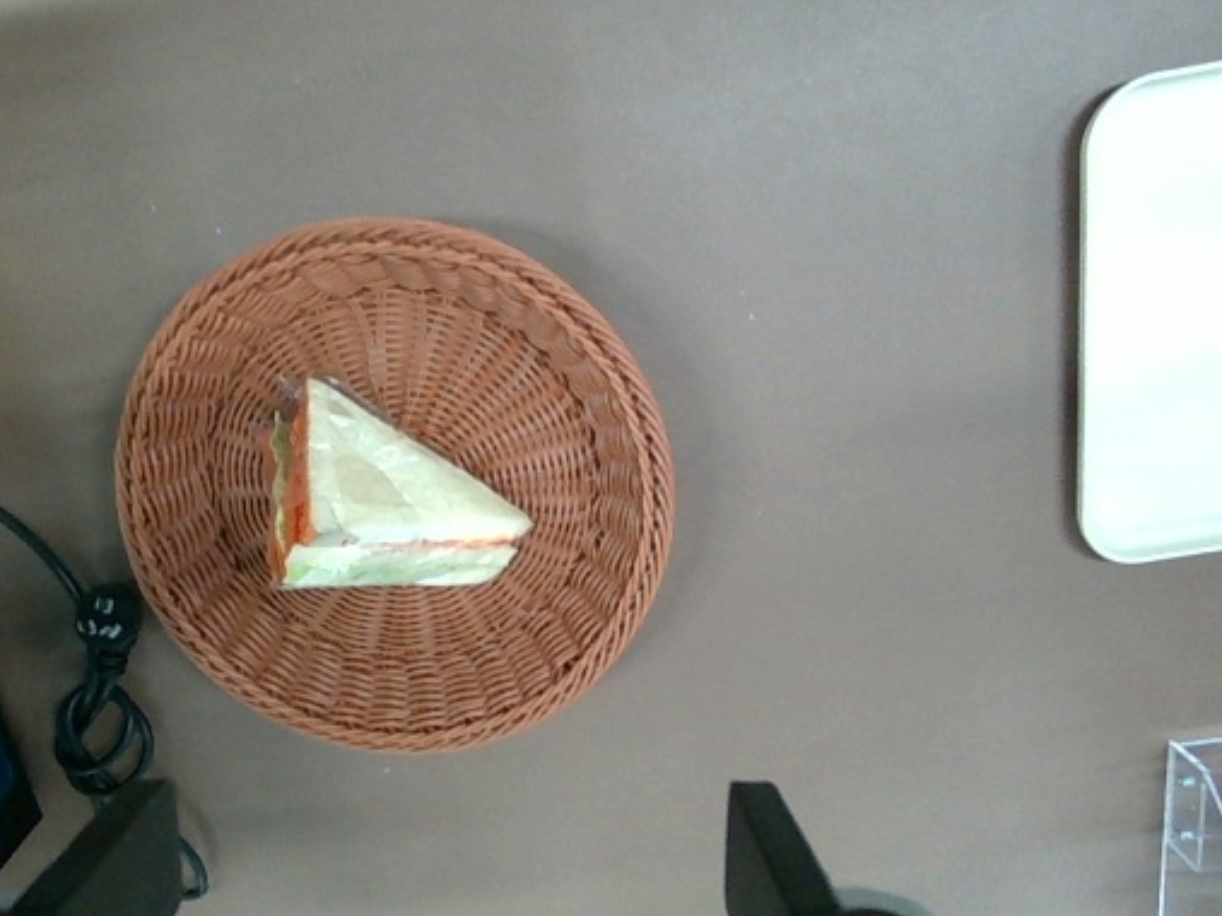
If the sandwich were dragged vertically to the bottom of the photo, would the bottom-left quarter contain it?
yes
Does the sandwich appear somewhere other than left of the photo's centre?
no
